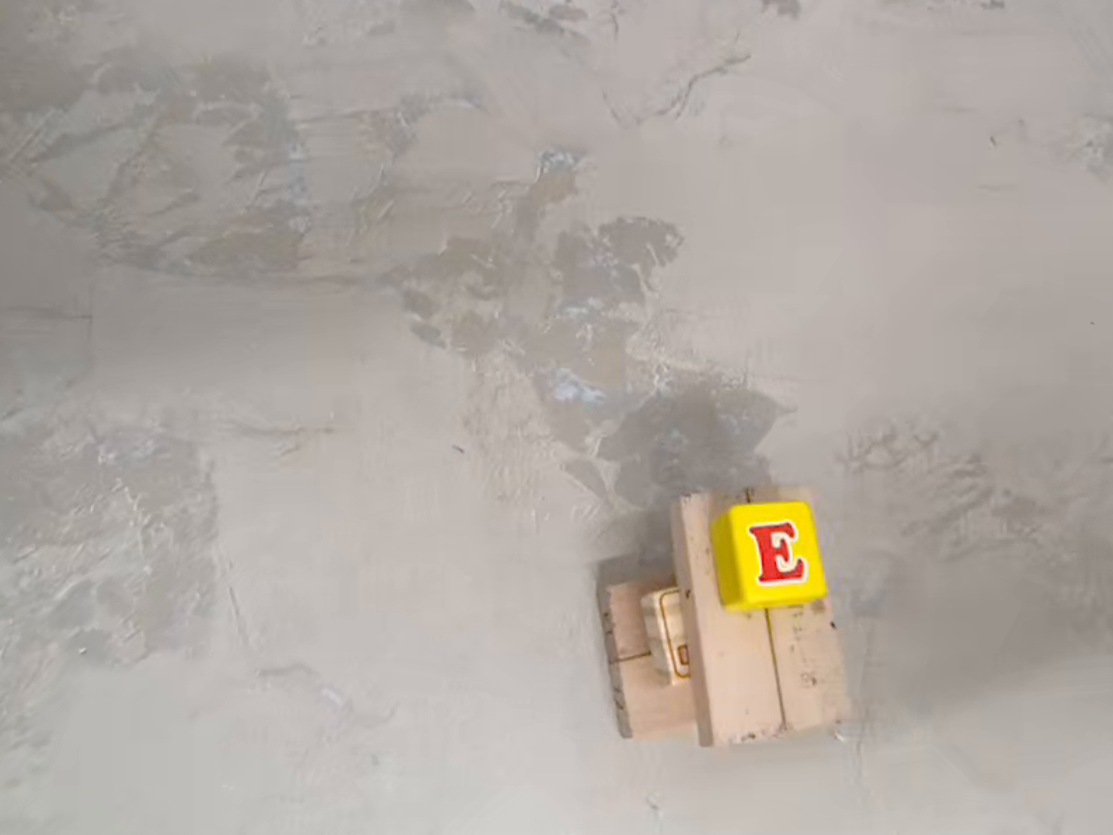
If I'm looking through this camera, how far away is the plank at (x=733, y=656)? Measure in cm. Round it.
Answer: ~30 centimeters
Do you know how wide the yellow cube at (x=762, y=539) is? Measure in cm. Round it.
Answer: ~3 centimeters
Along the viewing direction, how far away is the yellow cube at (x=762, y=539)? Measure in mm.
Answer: ~301 millimeters
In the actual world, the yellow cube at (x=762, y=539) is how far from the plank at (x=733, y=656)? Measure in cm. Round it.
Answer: ~4 centimeters
